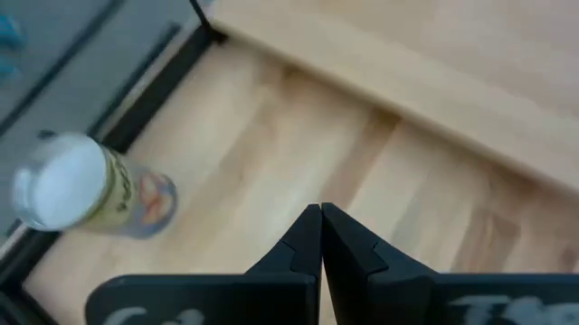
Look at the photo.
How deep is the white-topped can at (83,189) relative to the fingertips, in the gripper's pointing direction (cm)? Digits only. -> 8.9
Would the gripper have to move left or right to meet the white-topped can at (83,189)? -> left
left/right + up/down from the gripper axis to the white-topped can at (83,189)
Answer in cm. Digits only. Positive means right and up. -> [-15.7, -3.0]
